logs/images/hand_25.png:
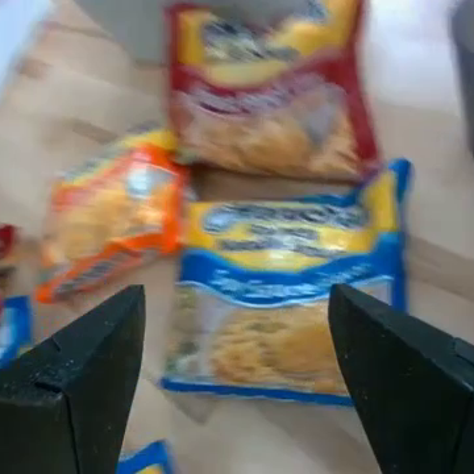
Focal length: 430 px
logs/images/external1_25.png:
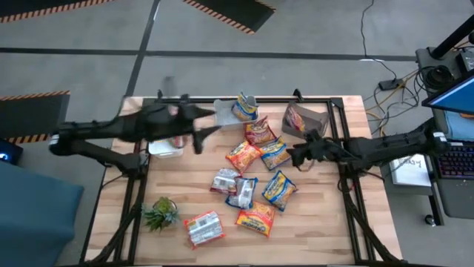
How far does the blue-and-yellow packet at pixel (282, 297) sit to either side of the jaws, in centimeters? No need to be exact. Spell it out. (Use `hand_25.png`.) right by two centimetres
